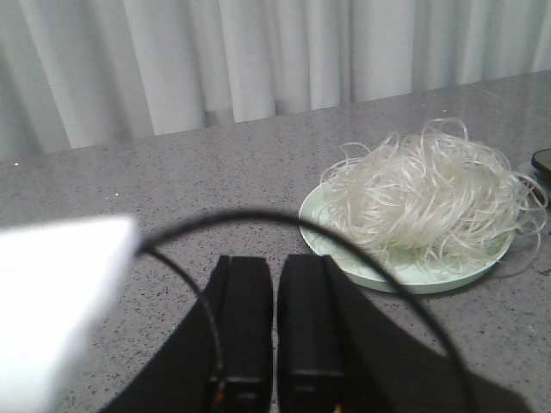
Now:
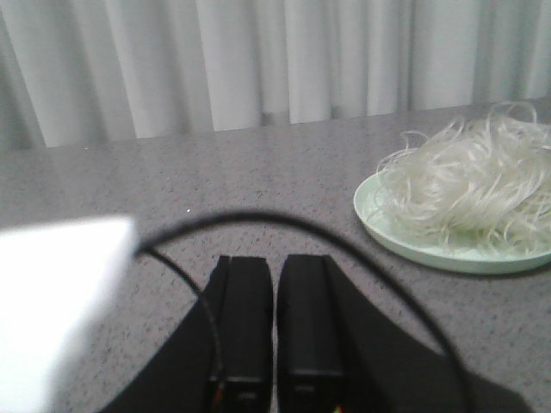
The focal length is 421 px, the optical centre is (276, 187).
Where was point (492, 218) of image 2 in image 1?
[429, 236]
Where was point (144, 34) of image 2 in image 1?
[67, 38]
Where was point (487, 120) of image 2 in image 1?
[421, 137]
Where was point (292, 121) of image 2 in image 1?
[236, 120]
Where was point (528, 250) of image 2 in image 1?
[461, 266]
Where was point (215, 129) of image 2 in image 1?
[156, 132]
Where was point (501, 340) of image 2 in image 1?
hidden
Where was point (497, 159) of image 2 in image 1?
[431, 178]
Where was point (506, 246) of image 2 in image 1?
[442, 264]
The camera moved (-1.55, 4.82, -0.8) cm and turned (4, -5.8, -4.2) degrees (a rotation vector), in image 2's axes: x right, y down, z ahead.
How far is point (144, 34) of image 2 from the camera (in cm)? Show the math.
Same point in image 1: (67, 38)
Lens distortion: small
Without the rotation = (67, 38) rotated by (-4, 5.8, 4.2) degrees = (131, 63)
Parallax in y = 63 - 34 = 29 px
Pixels from centre = 63 - 187 = -124 px
Depth = (focal length · move down - pixels from centre · move ahead) / parallax = (421 · 4.82 - (-124) · (-0.8)) / 29 = (2029.22 - 99.2) / 29 = 1930.02 / 29 = 66.6 cm
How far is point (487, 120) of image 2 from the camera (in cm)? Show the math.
Same point in image 1: (421, 137)
Lens distortion: small
Without the rotation = (421, 137) rotated by (-4, 5.8, 4.2) degrees = (472, 178)
Parallax in y = 178 - 120 = 58 px
Pixels from centre = 178 - 187 = -9 px
Depth = (focal length · move down - pixels from centre · move ahead) / parallax = (421 · 4.82 - (-9) · (-0.8)) / 58 = (2029.22 - 7.2) / 58 = 2022.02 / 58 = 34.9 cm
